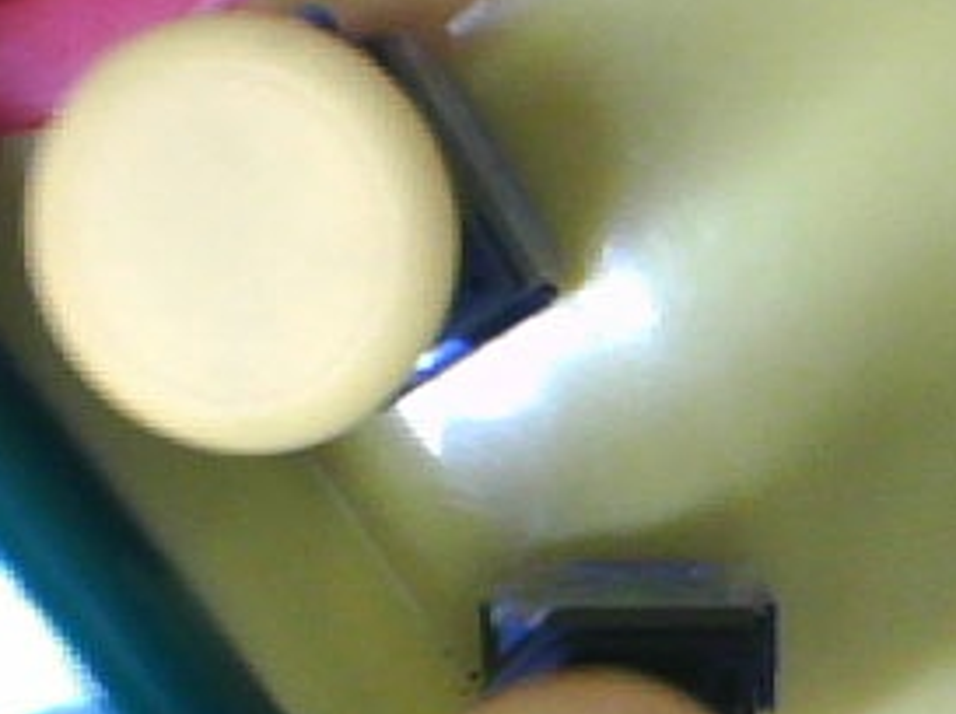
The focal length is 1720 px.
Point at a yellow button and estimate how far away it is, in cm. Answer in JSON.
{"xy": [243, 215], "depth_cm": 15.3}
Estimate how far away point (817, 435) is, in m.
0.227
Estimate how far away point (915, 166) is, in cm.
22.0
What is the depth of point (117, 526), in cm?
17.9
